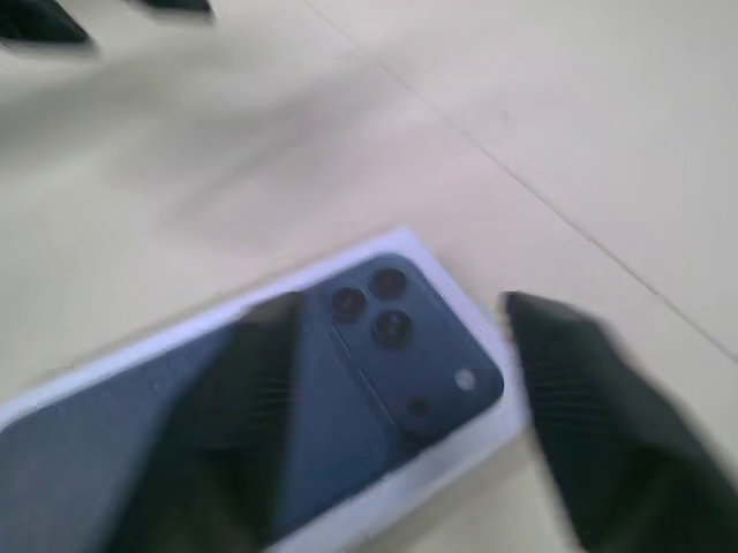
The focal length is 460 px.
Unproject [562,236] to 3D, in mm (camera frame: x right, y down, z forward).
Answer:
(100, -20, 227)

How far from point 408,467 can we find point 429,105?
0.753ft

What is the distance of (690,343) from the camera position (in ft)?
0.626

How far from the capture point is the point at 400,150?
0.267 m

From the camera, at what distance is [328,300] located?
187 millimetres

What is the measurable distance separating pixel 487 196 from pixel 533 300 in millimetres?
161

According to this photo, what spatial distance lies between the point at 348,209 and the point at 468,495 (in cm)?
14.7

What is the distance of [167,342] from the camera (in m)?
0.181

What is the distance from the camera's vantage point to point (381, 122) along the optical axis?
0.283 meters

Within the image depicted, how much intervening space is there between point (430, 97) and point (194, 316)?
0.680 ft

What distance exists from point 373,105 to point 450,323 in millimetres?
174

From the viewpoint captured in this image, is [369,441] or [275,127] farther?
[275,127]

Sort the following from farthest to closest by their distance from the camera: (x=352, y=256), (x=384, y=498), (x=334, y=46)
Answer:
1. (x=334, y=46)
2. (x=352, y=256)
3. (x=384, y=498)

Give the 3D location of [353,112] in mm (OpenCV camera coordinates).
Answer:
(-6, -105, 290)

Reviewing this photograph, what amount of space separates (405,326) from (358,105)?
177 mm

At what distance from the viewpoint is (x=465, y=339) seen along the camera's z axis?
177 millimetres

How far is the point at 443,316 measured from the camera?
0.184 m

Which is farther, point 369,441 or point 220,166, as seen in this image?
point 220,166

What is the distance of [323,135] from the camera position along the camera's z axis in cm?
27.6

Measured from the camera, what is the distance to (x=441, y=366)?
16.6cm

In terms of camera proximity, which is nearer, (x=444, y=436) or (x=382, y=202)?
(x=444, y=436)

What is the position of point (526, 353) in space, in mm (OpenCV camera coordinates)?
(32, 15, 88)

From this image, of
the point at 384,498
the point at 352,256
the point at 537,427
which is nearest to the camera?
the point at 537,427
